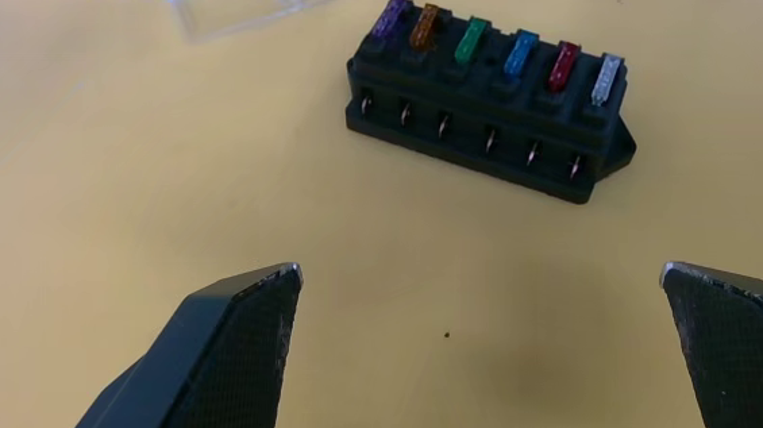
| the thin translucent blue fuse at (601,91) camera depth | 0.16 m |
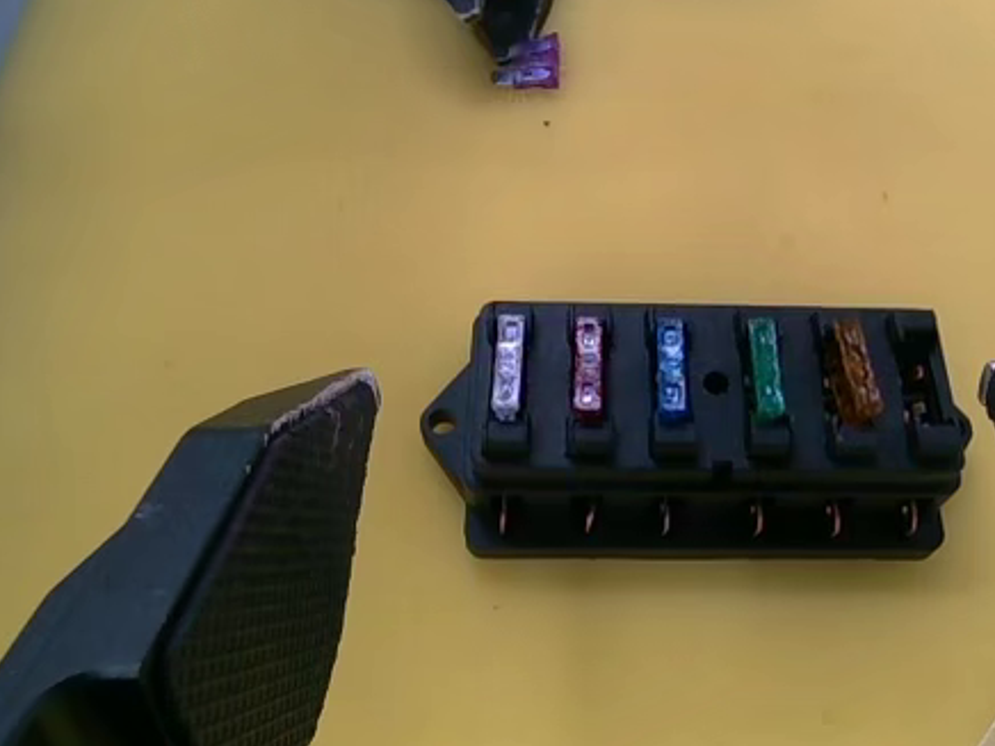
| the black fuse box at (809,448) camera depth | 0.17 m |
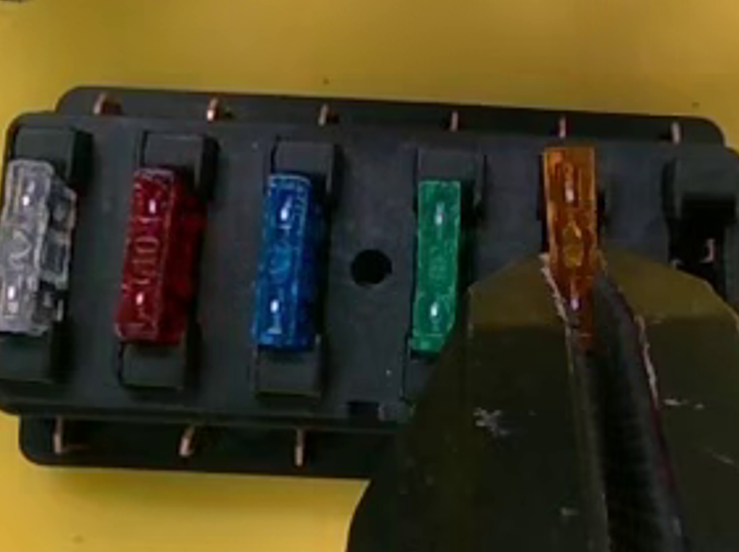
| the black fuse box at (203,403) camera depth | 0.12 m |
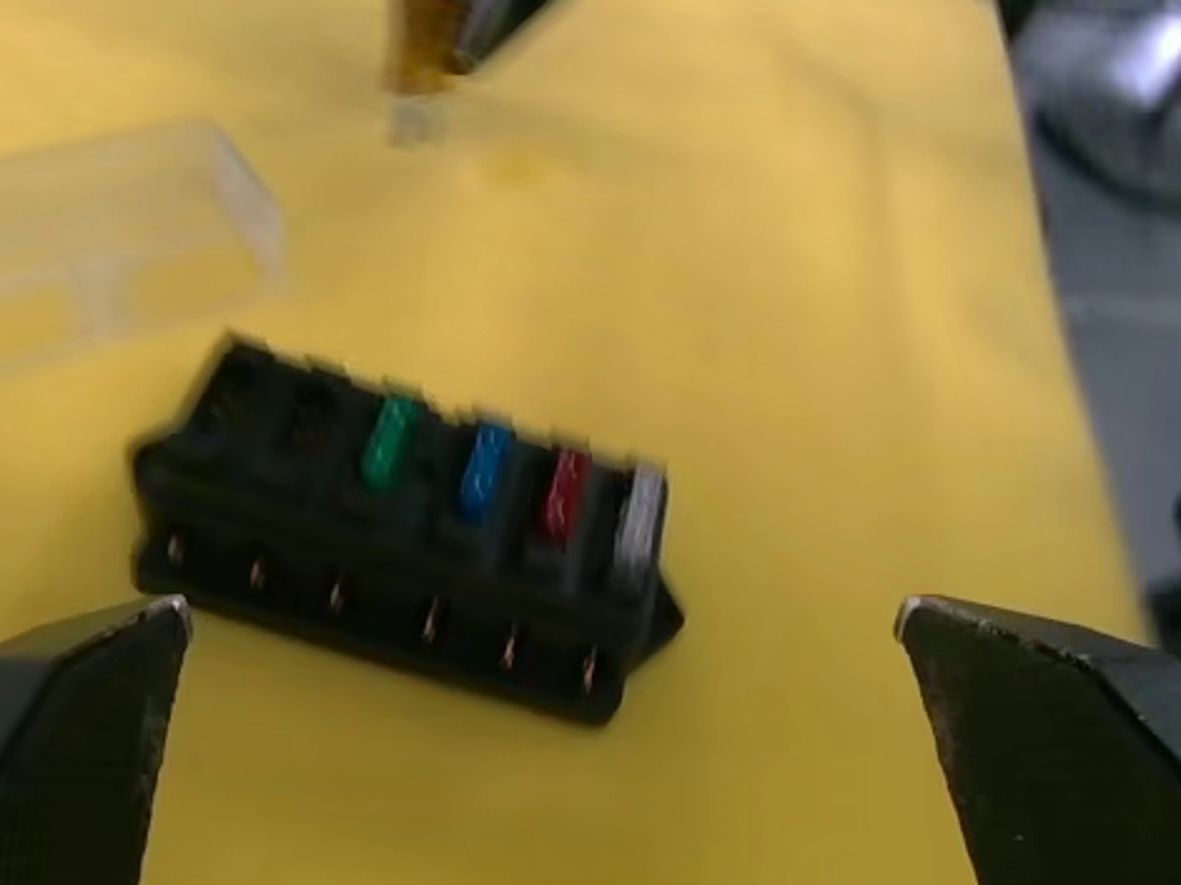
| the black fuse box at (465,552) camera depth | 0.16 m |
